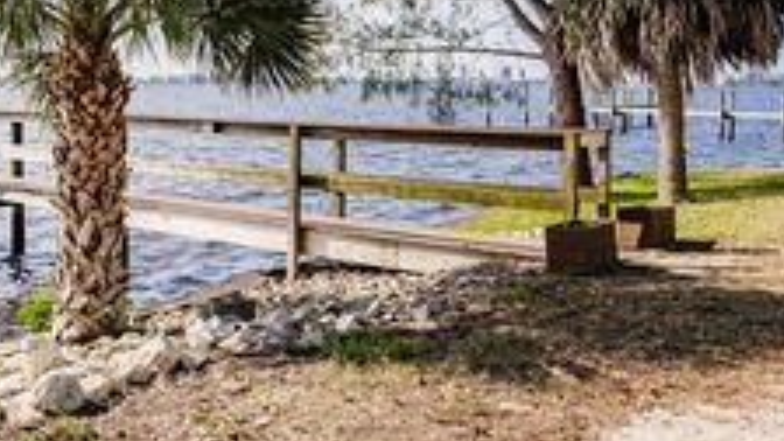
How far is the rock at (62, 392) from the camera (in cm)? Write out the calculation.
Opposite edges: (32, 392), (86, 392)
Real size ≈ 28.4 cm
Size in pixels = 86 - 32 = 54 px
Focal length ≈ 1120 px
Distance = focal length × real size / size in pixels = 1120 × 28.4 / 54 = 589.0 cm
